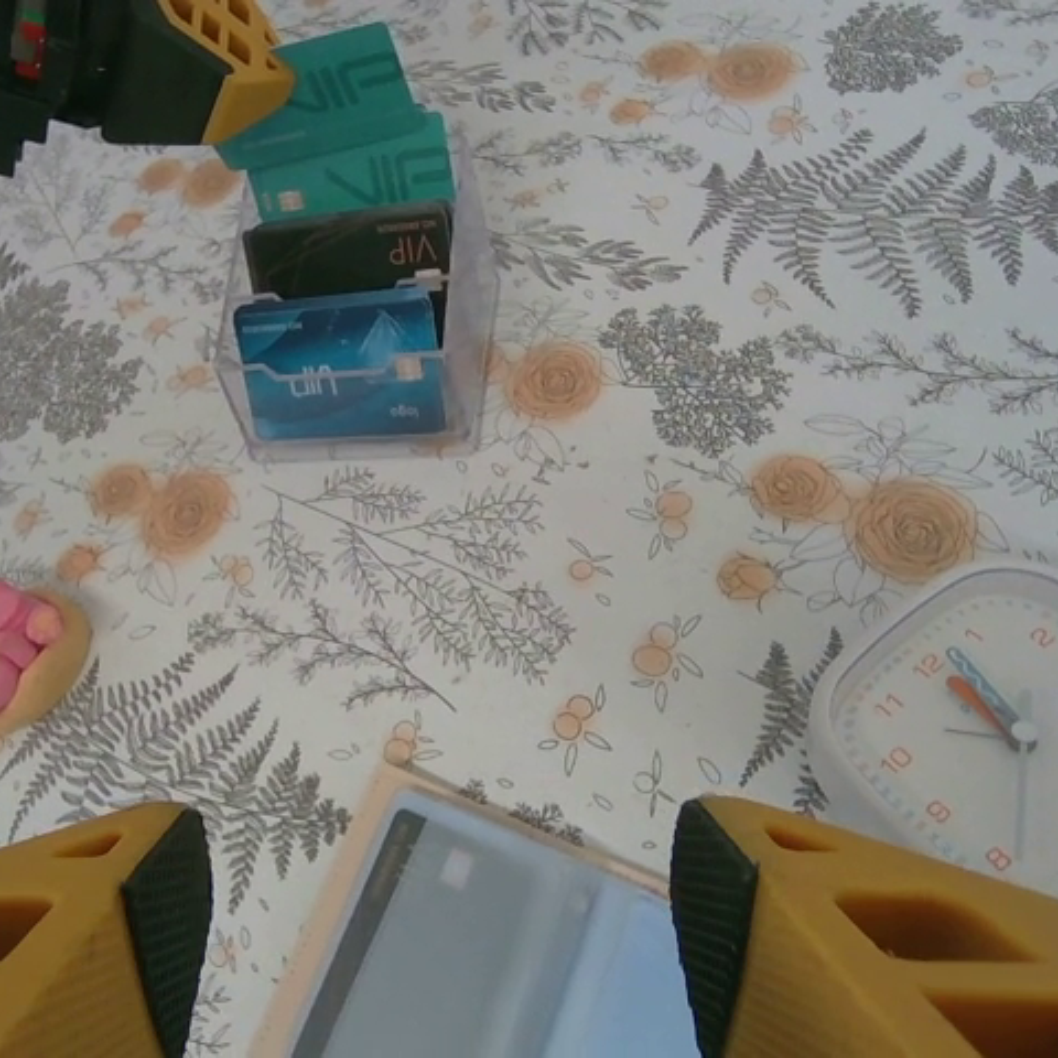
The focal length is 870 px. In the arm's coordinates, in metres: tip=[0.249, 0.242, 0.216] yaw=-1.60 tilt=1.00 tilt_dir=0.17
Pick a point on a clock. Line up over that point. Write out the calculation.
Clock: pixel (997, 728)
Where the gripper would land: (633, 953)
Gap right in the picture ~ 0.107 m
Gap up in the picture ~ 0.051 m
Picture right, in the arm's axes = (cos(yaw), sin(yaw)) = (cos(-1.60), sin(-1.60)) = (-0.029, -1.000)
Picture up, in the arm's axes = (-sin(yaw), cos(yaw)) = (1.000, -0.029)
Move = gap right * picture right + gap up * picture up = 0.107 * (-0.029, -1.000) + 0.051 * (1.000, -0.029) = (0.048, -0.108) m
New position = tip + move = (0.249, 0.242) + (0.048, -0.108) = (0.297, 0.134) m
Distance to move = sqrt(0.048**2 + (-0.108)**2) = 0.118 m
Lined up before moving (within 0.02 m)? 0.118 >= 0.02, so no
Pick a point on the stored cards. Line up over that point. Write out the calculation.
Stored cards: pixel (338, 369)
Where the gripper would land: (633, 953)
Gap right in the picture ~ -0.092 m
Gap up in the picture ~ 0.218 m
Picture right, in the arm's axes = (cos(yaw), sin(yaw)) = (cos(-1.60), sin(-1.60)) = (-0.029, -1.000)
Picture up, in the arm's axes = (-sin(yaw), cos(yaw)) = (1.000, -0.029)
Move = gap right * picture right + gap up * picture up = -0.092 * (-0.029, -1.000) + 0.218 * (1.000, -0.029) = (0.221, 0.086) m
New position = tip + move = (0.249, 0.242) + (0.221, 0.086) = (0.470, 0.328) m
Distance to move = sqrt(0.221**2 + 0.086**2) = 0.237 m
Lined up before moving (within 0.02 m)? 0.237 >= 0.02, so no
